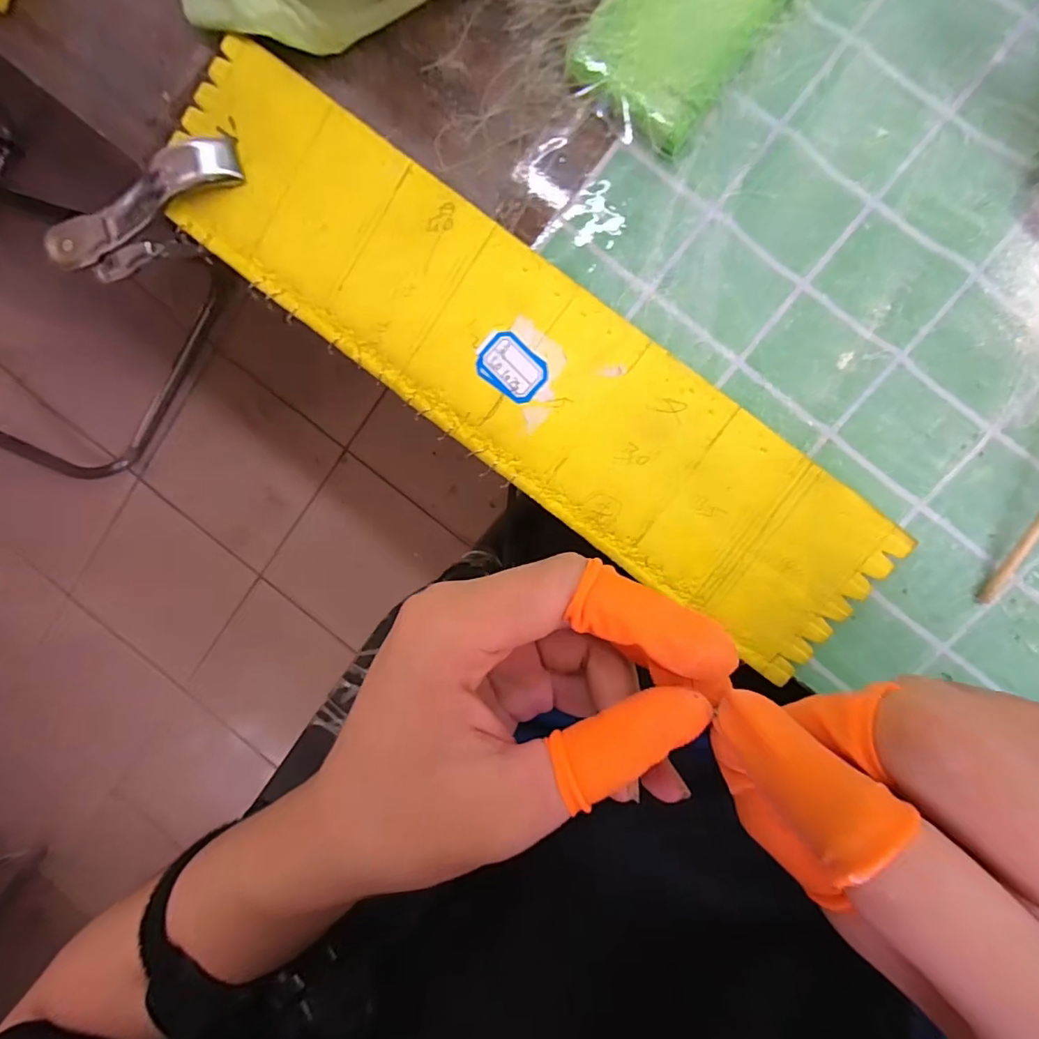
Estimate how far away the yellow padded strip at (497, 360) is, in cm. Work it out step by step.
Endpoints: (184, 112), (847, 617)
Actual size ~ 35.6 cm
Size in pixels = sqrt((847 - 184)**2 + (617 - 112)**2) = 833 px
Focal length ~ 520 px
Distance = focal length * actual size / size in pixels = 520 * 35.6 / 833 = 22.2 cm
